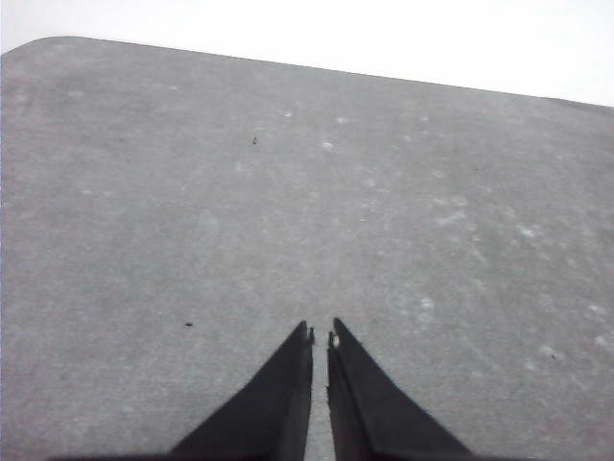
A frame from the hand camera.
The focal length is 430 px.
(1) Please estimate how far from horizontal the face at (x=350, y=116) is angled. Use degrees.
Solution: approx. 0 deg
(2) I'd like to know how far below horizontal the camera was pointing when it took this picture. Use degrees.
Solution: approx. 37 deg
